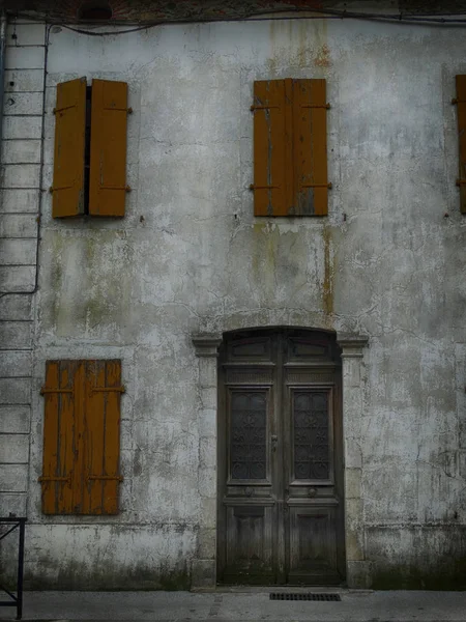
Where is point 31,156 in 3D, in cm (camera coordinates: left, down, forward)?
(216, -166, 818)

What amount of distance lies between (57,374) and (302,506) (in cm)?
286

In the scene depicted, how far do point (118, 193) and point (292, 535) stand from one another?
3979 millimetres

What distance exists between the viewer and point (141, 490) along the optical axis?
25.2 ft

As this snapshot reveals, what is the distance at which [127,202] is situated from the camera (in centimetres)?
810

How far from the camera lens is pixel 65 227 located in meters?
8.10

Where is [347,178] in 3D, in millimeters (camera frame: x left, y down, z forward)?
(-1207, -1392, 8039)

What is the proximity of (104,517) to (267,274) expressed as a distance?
2974 millimetres

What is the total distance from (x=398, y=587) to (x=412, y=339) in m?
2.43

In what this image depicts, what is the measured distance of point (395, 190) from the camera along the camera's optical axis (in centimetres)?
800

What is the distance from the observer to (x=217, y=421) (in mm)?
7879

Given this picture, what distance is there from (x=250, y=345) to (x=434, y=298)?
77.8 inches

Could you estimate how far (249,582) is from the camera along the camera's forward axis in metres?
7.71

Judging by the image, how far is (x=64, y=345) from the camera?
794cm

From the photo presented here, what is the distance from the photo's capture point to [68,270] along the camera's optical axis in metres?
8.04

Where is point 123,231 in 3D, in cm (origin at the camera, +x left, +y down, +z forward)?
(116, -84, 806)

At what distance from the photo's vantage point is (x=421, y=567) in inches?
293

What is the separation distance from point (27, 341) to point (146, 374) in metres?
1.30
